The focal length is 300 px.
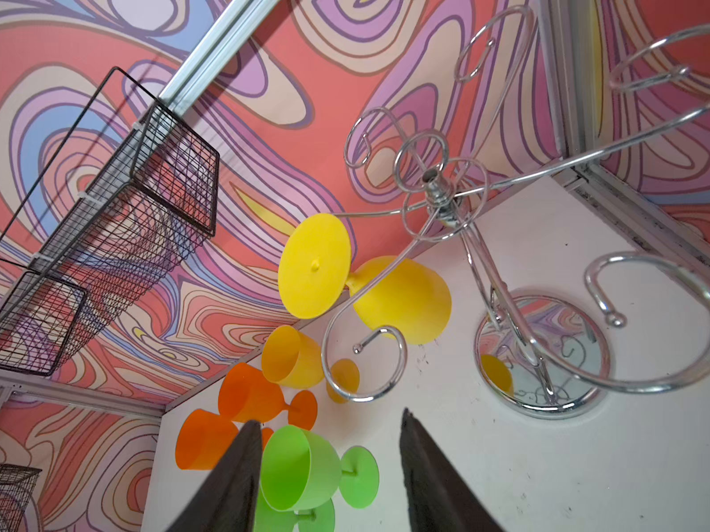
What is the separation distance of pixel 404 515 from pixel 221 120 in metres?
0.566

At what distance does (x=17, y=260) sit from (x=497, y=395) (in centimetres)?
79.7

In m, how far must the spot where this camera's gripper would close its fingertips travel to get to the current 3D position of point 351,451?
0.461

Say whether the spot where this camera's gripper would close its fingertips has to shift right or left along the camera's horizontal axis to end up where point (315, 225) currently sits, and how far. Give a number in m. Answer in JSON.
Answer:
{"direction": "left", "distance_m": 0.022}

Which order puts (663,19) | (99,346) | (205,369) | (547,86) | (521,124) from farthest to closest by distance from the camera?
(205,369), (99,346), (521,124), (547,86), (663,19)

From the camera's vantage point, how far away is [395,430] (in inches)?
18.50

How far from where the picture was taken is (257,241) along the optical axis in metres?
0.551

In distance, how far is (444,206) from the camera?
0.193 metres

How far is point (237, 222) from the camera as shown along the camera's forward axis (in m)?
0.513

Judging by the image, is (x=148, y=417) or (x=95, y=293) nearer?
(x=95, y=293)

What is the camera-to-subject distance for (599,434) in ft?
1.164

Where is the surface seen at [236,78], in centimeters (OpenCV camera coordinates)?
(-15.3, -22.5, 36.8)

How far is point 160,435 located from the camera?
80.1cm

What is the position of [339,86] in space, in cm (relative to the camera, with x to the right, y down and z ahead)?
(-2.4, -22.8, 40.3)

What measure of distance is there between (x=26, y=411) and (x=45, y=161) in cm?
64.2

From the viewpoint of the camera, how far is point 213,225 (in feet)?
0.971

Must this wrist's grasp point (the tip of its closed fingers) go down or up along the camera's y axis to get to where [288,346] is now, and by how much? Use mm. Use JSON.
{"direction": "down", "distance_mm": 74}

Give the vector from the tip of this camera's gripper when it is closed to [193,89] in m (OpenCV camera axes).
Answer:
(-0.175, -0.240, 0.230)

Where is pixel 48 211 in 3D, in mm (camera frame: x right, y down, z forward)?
(-487, -82, 423)

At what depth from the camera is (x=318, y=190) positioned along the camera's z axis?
0.505 metres

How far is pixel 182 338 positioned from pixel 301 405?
0.348 m

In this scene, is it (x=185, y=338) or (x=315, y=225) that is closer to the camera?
(x=315, y=225)

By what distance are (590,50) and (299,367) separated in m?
0.544

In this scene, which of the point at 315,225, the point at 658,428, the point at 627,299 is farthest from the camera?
the point at 627,299

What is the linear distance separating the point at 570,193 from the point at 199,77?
55.5 centimetres

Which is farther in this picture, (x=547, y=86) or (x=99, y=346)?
(x=99, y=346)

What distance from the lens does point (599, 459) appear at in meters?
0.346
